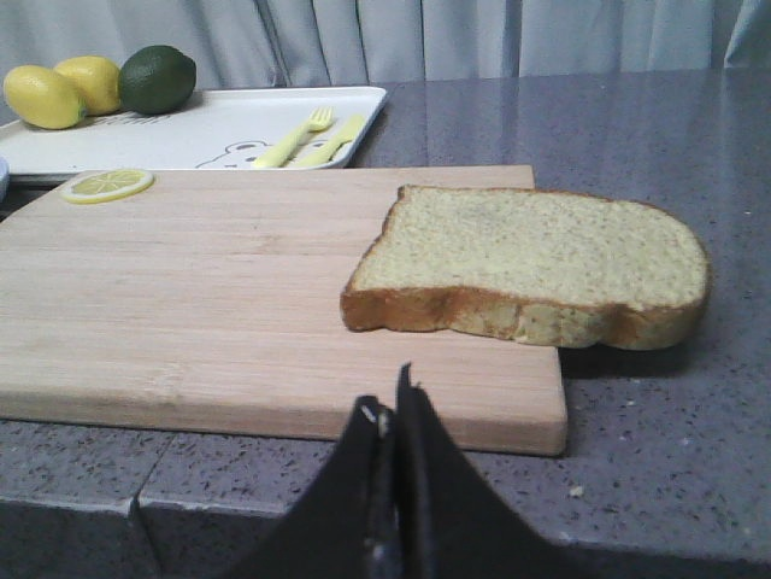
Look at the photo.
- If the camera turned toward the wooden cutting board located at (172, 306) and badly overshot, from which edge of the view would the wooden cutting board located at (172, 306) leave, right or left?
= right
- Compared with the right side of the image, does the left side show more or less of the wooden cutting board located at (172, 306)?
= more
